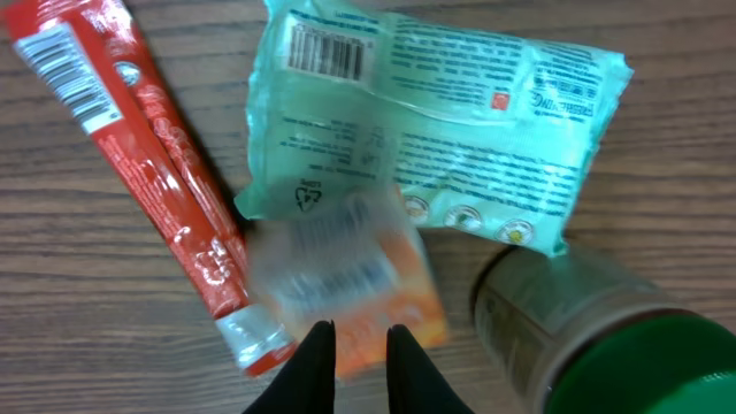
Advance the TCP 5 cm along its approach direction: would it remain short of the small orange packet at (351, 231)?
No
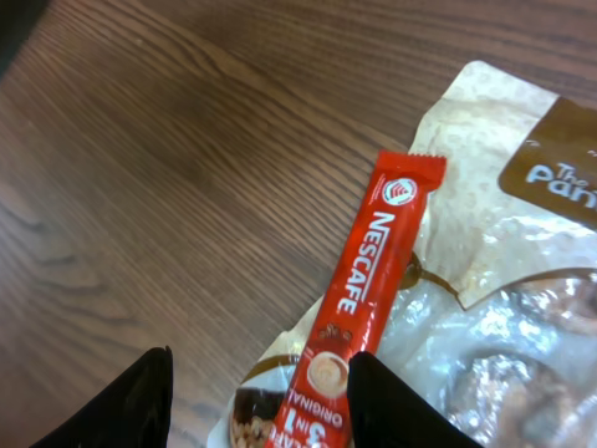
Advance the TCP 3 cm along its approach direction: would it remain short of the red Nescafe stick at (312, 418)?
Yes
